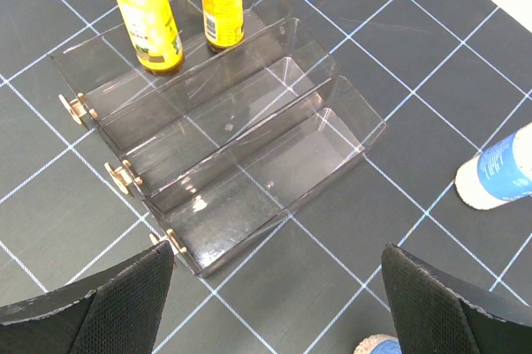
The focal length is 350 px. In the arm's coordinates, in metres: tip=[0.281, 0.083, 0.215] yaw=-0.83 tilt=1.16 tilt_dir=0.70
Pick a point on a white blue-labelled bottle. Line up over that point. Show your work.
White blue-labelled bottle: pixel (523, 165)
Spot straight below the gripper: (256, 285)
Offset right in the image ≈ 0.223 m
Offset up in the image ≈ 0.098 m
Image right, in the arm's axes = (cos(yaw), sin(yaw)) = (cos(-0.83), sin(-0.83)) = (0.675, -0.738)
Image up, in the arm's axes = (-sin(yaw), cos(yaw)) = (0.738, 0.675)
Move = offset right × image right + offset up × image up = 0.223 × (0.675, -0.738) + 0.098 × (0.738, 0.675) = (0.223, -0.098) m
Goal = tip + move = (0.281, 0.083) + (0.223, -0.098) = (0.504, -0.015) m
Length of the move = √(0.223² + (-0.098)²) = 0.244 m
Lined up before moving (within 0.02 m)? 0.244 ≥ 0.02, so no
